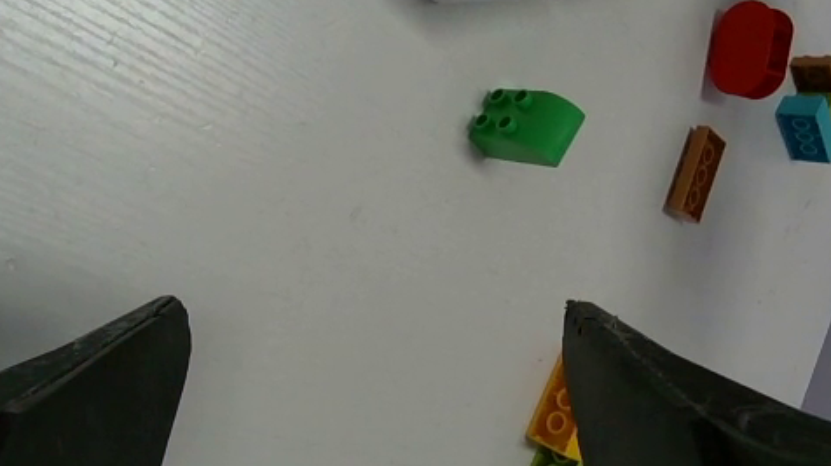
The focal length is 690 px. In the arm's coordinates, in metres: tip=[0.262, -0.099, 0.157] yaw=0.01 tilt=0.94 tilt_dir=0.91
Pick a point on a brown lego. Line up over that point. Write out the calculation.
Brown lego: pixel (702, 152)
Where the gripper would land: (134, 224)
Error right in the image ≈ 0.389 m
Error up in the image ≈ 0.010 m
Image right, in the arm's axes = (cos(yaw), sin(yaw)) = (cos(0.01), sin(0.01)) = (1.000, 0.010)
Image up, in the arm's axes = (-sin(yaw), cos(yaw)) = (-0.010, 1.000)
Move = error right × image right + error up × image up = 0.389 × (1.000, 0.010) + 0.010 × (-0.010, 1.000) = (0.389, 0.014) m
New position = tip + move = (0.262, -0.099) + (0.389, 0.014) = (0.651, -0.085) m
Length of the move = √(0.389² + 0.014²) = 0.389 m
Lined up before moving (within 0.02 m)? 0.389 ≥ 0.02, so no
